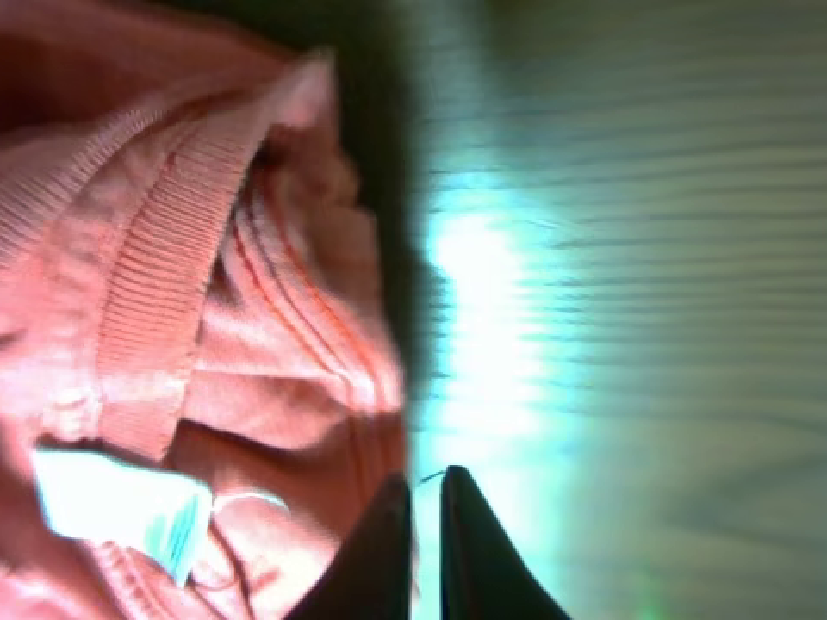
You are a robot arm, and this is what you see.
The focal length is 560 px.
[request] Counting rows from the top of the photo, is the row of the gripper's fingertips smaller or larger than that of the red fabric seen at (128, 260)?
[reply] larger
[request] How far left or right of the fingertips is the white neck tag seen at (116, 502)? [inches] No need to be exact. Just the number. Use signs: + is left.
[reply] +3
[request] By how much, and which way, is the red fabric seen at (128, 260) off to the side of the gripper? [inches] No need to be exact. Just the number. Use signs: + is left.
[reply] +2
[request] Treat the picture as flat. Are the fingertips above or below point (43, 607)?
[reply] above
